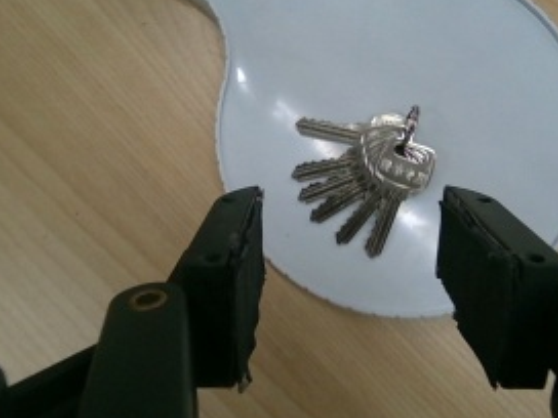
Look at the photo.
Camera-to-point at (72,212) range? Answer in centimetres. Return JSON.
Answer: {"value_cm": 22.3}
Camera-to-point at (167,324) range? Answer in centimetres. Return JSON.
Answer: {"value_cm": 6.4}
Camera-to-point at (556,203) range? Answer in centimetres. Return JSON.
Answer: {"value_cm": 18.4}
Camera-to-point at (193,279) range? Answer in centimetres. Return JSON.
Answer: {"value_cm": 7.3}
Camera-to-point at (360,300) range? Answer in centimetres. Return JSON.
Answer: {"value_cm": 18.6}
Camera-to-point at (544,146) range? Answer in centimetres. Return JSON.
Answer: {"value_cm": 18.8}
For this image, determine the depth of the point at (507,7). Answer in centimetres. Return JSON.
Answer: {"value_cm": 19.7}
